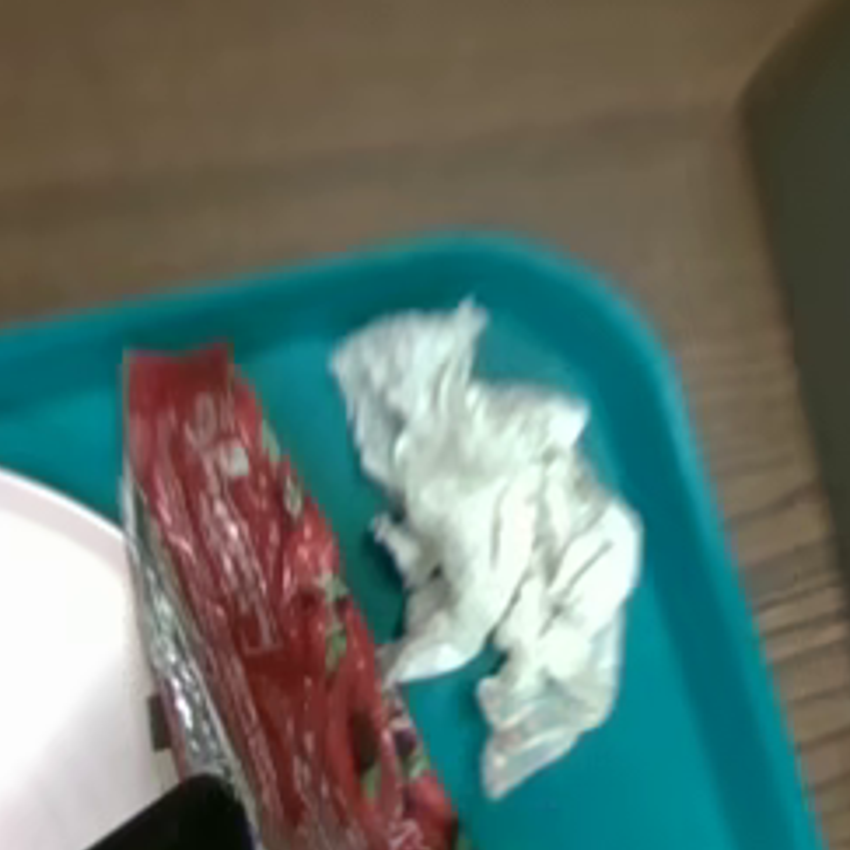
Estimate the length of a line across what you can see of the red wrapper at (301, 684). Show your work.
True size ~ 4.0 cm
Opposite edges: (164, 721), (377, 665)
Apparent size = sqrt((377 - 164)**2 + (721 - 665)**2) = 220 px
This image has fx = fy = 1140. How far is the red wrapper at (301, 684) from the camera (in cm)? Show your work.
Depth = focal length * true size / apparent size = 1140 * 4.0 / 220 = 20.7 cm
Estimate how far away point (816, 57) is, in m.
0.24
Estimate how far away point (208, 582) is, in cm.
20.6
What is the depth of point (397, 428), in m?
0.24
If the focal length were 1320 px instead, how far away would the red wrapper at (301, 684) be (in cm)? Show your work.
Depth = focal length * true size / apparent size = 1320 * 4.0 / 220 = 24.0 cm
